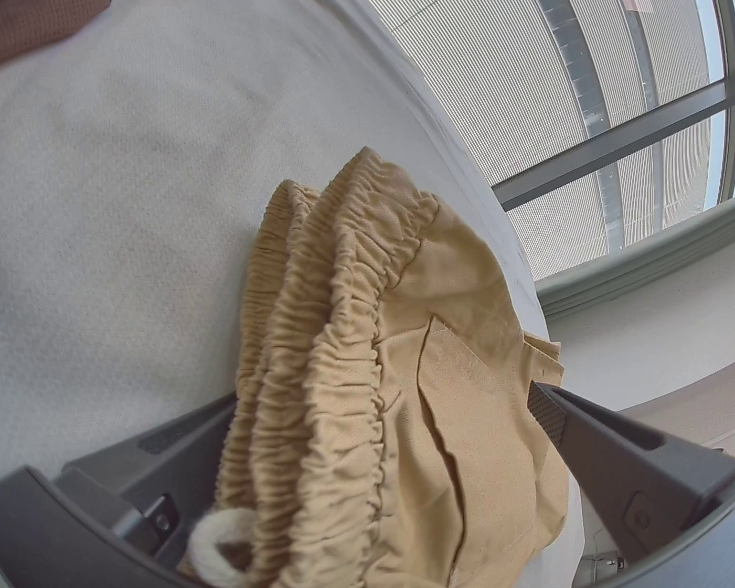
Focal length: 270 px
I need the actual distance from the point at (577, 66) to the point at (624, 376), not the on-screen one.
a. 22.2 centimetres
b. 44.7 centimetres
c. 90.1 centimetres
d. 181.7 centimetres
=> d. 181.7 centimetres
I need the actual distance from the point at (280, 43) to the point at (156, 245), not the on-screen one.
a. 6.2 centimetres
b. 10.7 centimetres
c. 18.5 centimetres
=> c. 18.5 centimetres
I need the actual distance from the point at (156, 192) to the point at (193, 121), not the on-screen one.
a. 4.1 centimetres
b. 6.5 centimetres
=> a. 4.1 centimetres
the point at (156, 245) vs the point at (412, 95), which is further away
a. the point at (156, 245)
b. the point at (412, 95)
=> b. the point at (412, 95)
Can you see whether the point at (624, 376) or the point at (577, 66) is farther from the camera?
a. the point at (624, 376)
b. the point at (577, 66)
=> a. the point at (624, 376)
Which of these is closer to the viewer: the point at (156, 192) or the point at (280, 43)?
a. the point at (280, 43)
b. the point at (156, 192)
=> b. the point at (156, 192)
